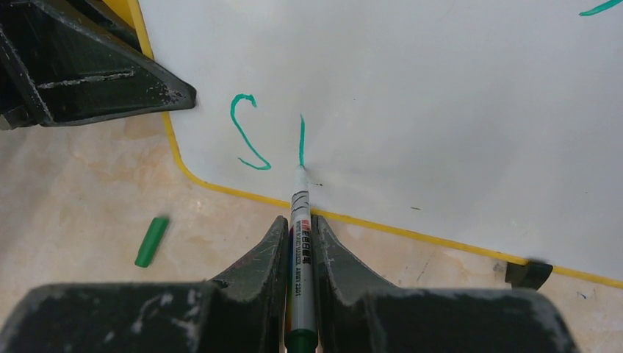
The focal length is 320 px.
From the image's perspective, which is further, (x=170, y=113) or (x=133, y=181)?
(x=133, y=181)

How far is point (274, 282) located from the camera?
0.077 m

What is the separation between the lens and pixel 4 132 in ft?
1.002

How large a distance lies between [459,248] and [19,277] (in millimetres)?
364

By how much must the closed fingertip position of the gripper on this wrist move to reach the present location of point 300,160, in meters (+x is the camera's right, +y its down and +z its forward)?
(-0.004, -0.032, 0.060)

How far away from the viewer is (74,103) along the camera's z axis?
0.186 metres

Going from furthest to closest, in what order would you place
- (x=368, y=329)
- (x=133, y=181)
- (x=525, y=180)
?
1. (x=133, y=181)
2. (x=525, y=180)
3. (x=368, y=329)

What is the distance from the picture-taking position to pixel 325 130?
18.7 centimetres

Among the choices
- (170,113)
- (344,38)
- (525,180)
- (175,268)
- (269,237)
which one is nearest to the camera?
(269,237)

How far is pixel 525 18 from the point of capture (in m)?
0.125

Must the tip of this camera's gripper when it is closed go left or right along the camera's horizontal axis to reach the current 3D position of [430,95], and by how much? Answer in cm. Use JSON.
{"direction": "right", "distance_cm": 6.2}

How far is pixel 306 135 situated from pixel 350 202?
0.059 meters

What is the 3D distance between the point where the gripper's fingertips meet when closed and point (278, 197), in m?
0.092

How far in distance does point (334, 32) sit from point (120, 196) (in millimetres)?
238

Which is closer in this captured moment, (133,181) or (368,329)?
(368,329)

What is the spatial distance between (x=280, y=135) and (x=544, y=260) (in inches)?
7.54

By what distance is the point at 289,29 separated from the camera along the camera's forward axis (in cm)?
15.4

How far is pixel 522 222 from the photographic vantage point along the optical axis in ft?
0.629

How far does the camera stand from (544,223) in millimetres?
188

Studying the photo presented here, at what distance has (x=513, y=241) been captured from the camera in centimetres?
20.4

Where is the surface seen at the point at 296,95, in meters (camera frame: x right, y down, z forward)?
(-0.009, -0.046, 0.177)

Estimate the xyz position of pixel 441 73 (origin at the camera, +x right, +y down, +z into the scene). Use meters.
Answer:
(0.061, -0.049, 0.148)

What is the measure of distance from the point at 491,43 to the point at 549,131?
0.055m

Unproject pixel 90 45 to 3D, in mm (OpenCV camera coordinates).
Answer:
(-118, -71, 168)

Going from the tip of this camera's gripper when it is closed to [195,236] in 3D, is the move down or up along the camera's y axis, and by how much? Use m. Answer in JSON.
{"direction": "down", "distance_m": 0.028}

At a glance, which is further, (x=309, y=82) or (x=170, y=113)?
(x=170, y=113)

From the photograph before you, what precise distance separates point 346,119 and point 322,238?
8.8 cm
